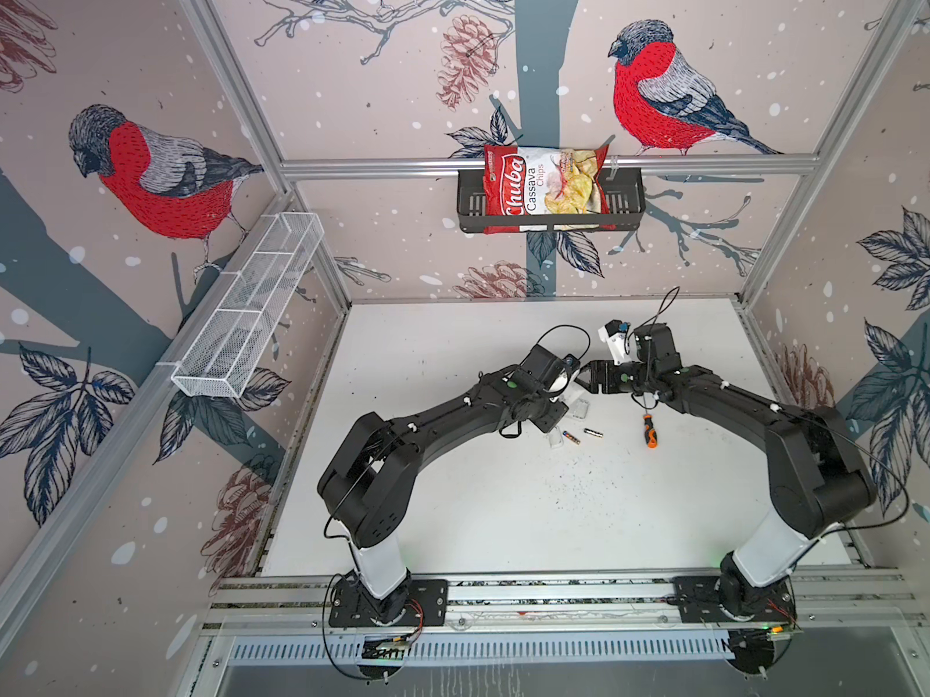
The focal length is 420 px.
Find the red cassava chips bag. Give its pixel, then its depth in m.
(519, 179), 0.885 m
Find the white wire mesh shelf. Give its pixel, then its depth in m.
(222, 356), 0.718 m
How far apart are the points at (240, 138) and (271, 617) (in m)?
0.908
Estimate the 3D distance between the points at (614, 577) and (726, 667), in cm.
21.0
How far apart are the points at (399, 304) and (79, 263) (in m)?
0.727
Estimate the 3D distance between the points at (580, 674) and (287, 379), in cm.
85.4
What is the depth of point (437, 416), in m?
0.539
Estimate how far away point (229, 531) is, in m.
0.802
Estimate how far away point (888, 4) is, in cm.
74.5
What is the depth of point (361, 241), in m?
1.125
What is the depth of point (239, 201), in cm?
84.7
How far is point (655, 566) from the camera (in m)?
0.792
